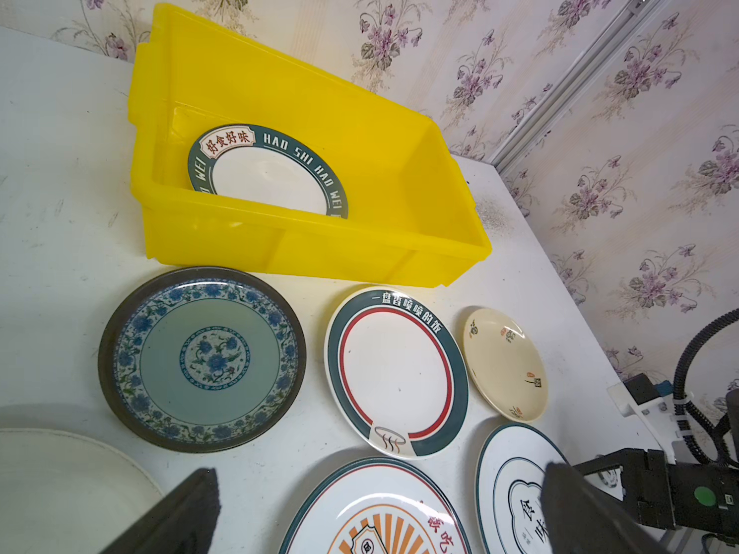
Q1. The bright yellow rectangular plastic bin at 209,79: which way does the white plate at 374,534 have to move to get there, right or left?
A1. left

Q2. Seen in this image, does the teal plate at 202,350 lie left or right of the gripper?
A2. left

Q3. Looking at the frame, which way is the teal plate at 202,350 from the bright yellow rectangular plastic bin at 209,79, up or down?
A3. down

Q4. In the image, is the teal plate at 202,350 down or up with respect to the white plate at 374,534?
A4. up

